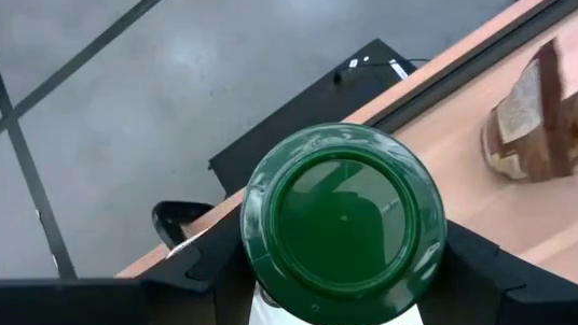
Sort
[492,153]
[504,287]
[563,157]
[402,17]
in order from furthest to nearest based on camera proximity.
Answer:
1. [402,17]
2. [492,153]
3. [563,157]
4. [504,287]

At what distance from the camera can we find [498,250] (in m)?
0.073

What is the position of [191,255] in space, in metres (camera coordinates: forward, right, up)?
(0.071, -0.020, -0.019)

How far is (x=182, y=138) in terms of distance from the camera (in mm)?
1385

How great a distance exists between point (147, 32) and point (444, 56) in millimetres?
1498

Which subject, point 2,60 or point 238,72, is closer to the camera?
point 238,72

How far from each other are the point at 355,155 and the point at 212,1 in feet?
5.125

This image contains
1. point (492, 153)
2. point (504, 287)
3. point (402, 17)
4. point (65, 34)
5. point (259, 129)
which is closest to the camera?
point (504, 287)

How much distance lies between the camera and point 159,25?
4.937ft

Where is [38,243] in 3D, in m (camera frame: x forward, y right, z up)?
(1.509, -1.092, -0.354)

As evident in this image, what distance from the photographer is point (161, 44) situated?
1.485 meters

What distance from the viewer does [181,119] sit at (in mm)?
1398

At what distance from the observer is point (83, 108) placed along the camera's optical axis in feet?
5.088

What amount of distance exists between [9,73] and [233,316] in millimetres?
2197

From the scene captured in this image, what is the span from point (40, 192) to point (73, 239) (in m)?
0.295

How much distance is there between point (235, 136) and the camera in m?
1.325

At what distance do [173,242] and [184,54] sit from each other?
1268mm

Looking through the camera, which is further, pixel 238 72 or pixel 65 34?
pixel 65 34

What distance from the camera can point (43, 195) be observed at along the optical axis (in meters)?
1.539

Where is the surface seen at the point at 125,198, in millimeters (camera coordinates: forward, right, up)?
(1417, -665, -147)

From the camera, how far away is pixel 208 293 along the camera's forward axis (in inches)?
2.48

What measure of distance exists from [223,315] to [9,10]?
2.393 meters

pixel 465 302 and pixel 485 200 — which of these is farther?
pixel 485 200
